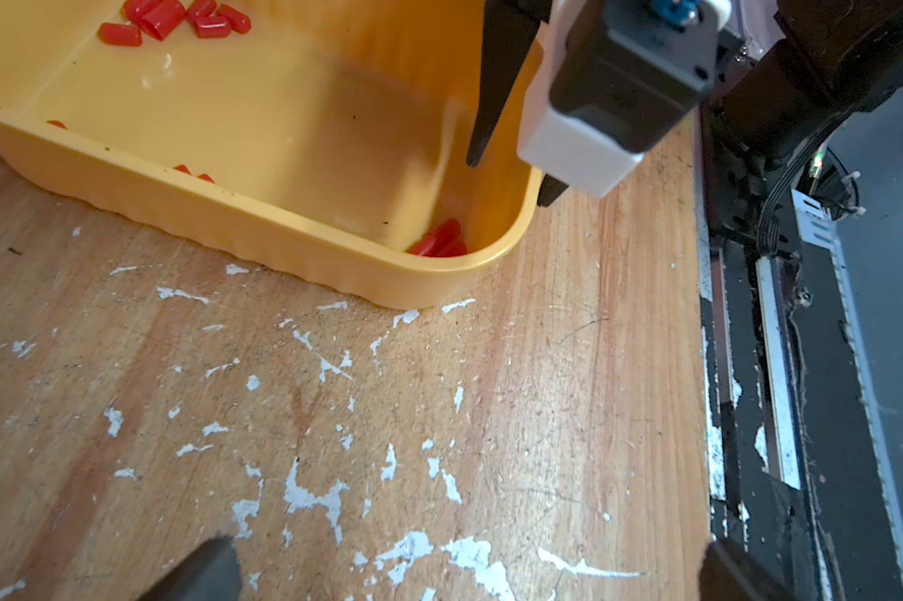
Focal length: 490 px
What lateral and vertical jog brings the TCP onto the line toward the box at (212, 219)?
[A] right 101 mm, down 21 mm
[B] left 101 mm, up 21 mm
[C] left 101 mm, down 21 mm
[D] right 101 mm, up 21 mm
B
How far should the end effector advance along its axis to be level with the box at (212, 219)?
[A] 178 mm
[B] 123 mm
B
